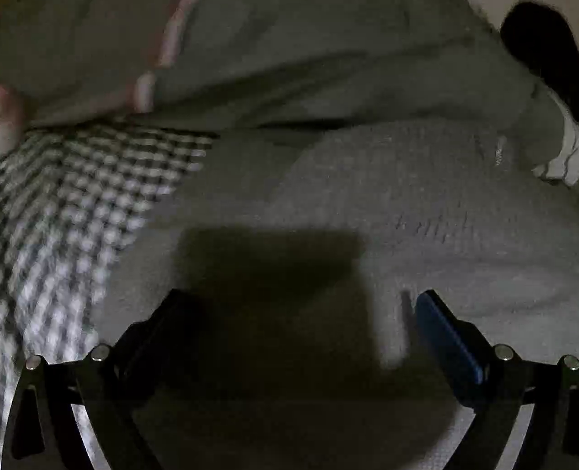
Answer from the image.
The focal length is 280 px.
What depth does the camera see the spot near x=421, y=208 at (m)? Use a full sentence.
The z-distance from the camera to the spot near x=421, y=208 is 0.120 m.

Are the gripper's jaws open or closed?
Open

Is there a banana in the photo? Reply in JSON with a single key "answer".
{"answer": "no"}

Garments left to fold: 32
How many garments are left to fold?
32 garments

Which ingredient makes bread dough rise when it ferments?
Yeast

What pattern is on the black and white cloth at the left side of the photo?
Small checks

